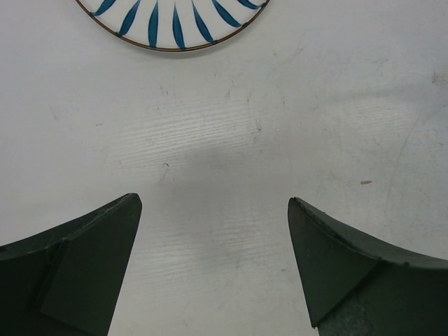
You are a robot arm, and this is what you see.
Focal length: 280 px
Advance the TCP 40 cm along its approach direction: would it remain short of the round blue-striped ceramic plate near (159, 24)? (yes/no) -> no
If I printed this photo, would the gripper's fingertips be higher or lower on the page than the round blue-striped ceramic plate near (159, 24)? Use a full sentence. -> In the photo, the gripper's fingertips appear lower than the round blue-striped ceramic plate near (159, 24).
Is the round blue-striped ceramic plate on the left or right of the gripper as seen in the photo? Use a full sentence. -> Measured against the claw, the round blue-striped ceramic plate lies left.
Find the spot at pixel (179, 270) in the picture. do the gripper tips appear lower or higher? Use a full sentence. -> The gripper tips are higher in the picture.
